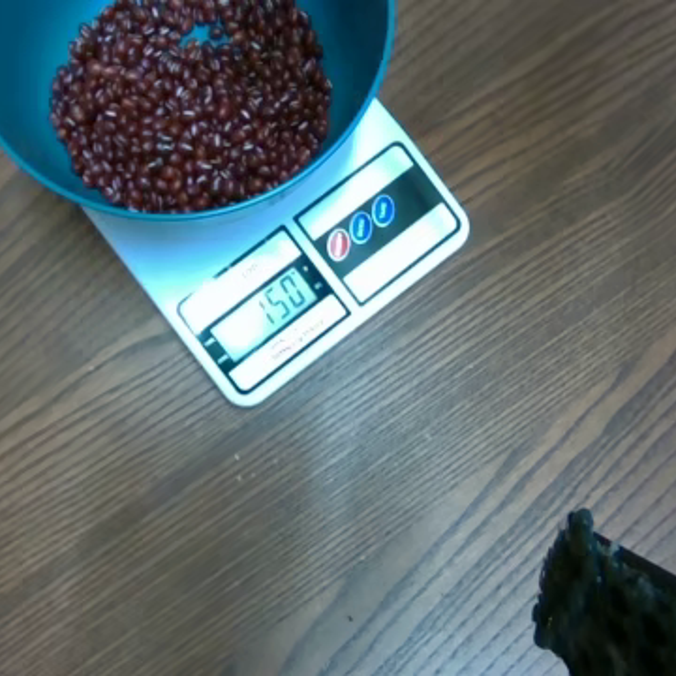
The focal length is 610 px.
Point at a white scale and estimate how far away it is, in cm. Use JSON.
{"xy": [269, 278], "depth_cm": 30.1}
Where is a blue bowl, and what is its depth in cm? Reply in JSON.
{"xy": [14, 34], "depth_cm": 25.7}
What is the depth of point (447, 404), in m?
0.313
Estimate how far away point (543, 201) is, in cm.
32.6
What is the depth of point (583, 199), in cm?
32.6
